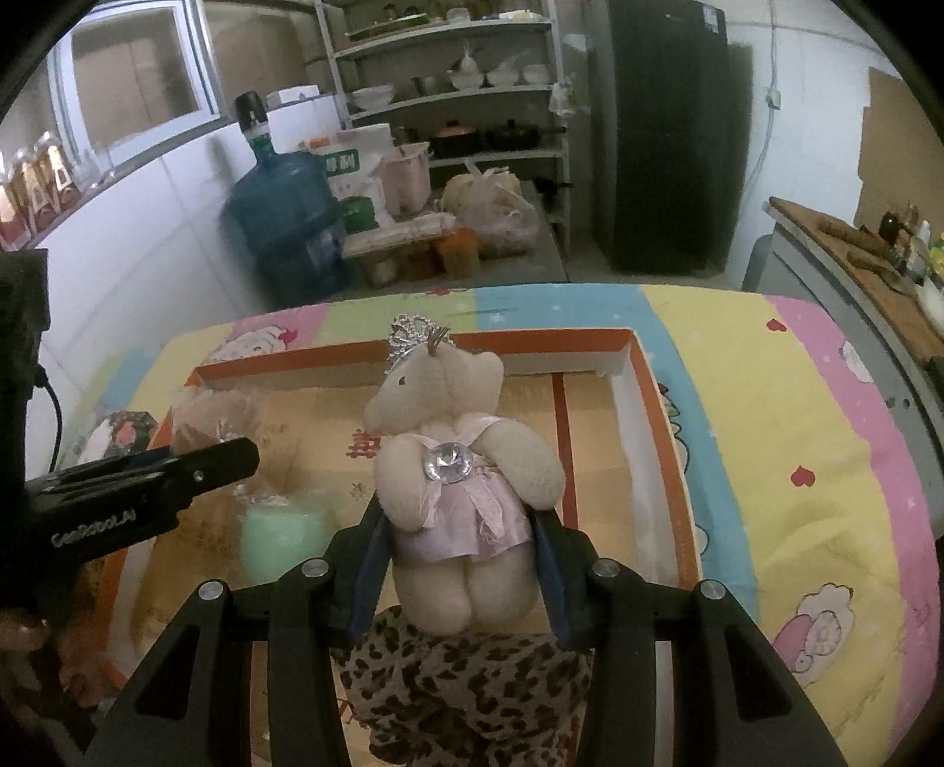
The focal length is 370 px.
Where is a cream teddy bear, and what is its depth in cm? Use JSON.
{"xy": [461, 472], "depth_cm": 10.6}
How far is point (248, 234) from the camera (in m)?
0.756
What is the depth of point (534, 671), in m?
0.084
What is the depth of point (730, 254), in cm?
151.2
